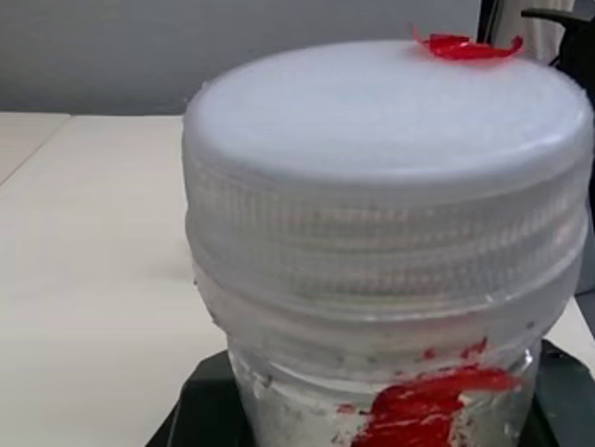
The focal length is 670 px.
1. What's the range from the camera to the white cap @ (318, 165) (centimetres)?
~5.2 cm
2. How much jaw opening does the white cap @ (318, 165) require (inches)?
~1.4 in
